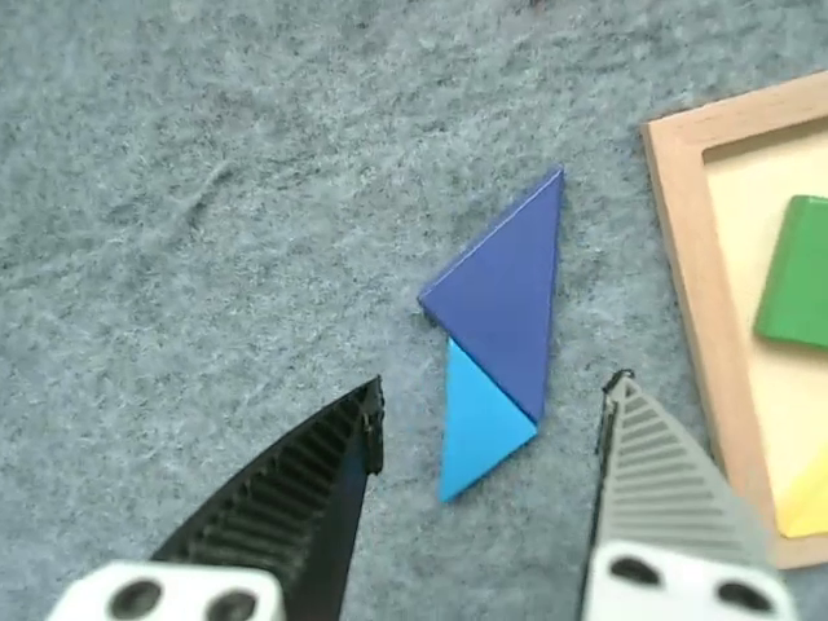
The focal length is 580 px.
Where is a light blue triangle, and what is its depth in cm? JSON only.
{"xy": [476, 424], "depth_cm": 15.4}
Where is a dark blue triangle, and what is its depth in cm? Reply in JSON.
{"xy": [506, 293], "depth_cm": 14.5}
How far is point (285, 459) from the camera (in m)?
0.101
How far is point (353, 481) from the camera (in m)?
0.111
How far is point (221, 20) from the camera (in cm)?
14.9
